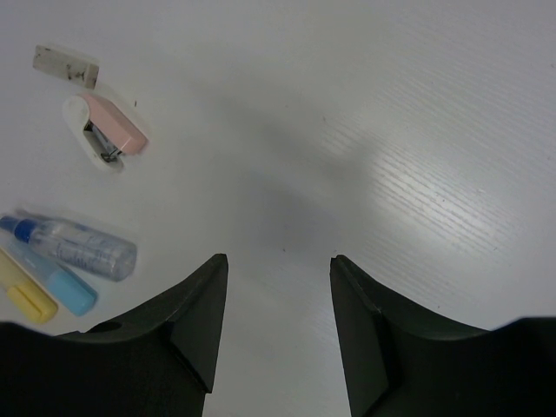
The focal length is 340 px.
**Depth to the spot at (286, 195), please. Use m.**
0.273 meters

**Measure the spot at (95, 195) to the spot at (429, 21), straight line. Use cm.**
30.5 centimeters

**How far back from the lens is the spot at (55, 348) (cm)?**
4.1 centimeters

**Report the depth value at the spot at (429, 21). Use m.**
0.236 meters

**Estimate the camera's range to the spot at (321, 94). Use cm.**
25.7 centimeters

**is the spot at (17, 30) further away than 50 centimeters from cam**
no

